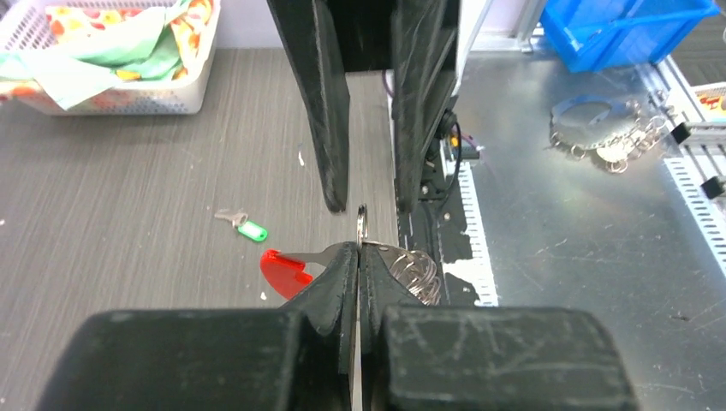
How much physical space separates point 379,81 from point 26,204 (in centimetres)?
62.1

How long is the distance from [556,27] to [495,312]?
85.2cm

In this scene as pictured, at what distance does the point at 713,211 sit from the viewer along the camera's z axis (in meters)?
0.57

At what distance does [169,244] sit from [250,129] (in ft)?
0.77

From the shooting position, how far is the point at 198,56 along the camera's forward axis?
0.59m

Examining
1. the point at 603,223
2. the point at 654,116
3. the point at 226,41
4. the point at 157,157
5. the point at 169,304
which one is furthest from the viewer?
the point at 226,41

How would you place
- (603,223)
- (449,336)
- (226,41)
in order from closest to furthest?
1. (449,336)
2. (603,223)
3. (226,41)

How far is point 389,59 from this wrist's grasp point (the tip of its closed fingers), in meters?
0.09

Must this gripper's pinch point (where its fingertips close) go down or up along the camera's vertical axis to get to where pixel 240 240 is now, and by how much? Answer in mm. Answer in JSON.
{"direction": "down", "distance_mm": 30}

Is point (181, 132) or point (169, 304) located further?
point (181, 132)

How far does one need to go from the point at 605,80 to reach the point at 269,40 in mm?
673

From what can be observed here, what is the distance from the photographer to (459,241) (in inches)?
21.50

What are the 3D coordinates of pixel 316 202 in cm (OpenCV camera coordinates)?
(-7.2, -0.8, 57.8)

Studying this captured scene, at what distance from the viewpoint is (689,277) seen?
522 mm

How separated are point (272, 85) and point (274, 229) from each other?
305mm

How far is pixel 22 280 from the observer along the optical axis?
0.51 m

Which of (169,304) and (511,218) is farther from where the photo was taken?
(511,218)

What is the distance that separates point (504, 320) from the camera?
34 millimetres

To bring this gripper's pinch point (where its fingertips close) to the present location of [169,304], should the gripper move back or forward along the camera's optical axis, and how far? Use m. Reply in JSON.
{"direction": "forward", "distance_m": 0.348}

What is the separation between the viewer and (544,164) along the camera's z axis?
618 mm

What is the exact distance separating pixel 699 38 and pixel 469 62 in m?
2.23

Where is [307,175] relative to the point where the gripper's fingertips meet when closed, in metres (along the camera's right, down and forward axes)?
(-0.087, -0.071, 0.452)

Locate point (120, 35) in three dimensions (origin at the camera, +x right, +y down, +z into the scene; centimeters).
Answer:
(-37.7, -26.8, 56.8)

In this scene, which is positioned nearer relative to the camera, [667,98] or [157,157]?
[157,157]

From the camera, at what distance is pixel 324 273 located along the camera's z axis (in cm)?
10.9

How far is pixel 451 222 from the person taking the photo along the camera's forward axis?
0.56 m

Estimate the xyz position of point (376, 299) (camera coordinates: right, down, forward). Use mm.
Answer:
(3, 22, 88)
